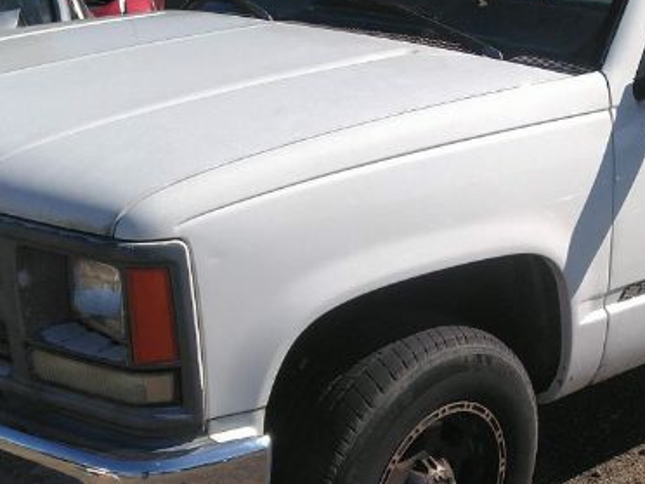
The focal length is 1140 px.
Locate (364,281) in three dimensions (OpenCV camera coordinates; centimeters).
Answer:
(9, 9, 251)

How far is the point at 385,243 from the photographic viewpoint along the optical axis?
8.36ft

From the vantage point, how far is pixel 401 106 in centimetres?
268

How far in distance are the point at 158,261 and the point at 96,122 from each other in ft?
1.66

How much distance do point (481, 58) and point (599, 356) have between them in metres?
0.91

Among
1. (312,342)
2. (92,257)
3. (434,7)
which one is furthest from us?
(434,7)

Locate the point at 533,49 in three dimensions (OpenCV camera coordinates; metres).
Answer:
(0.59, -0.54, 3.19)

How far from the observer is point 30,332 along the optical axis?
2416 mm

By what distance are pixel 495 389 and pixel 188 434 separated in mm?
883

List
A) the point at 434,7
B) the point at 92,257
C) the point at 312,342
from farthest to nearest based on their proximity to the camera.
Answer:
the point at 434,7, the point at 312,342, the point at 92,257

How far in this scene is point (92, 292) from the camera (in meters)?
2.36

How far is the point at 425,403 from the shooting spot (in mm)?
2682

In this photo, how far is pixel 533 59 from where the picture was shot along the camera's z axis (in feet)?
10.2

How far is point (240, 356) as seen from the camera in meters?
2.35

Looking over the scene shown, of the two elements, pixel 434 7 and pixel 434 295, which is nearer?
pixel 434 295

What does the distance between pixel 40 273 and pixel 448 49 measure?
1.38m

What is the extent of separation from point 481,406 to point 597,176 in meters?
0.69

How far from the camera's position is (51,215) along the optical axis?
7.58 feet

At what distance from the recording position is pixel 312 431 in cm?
257

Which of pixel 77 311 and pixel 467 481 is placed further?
pixel 467 481

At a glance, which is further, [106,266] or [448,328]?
[448,328]

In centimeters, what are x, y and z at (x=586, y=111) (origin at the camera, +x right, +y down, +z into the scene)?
(69, -34, 297)

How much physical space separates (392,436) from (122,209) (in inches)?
33.3
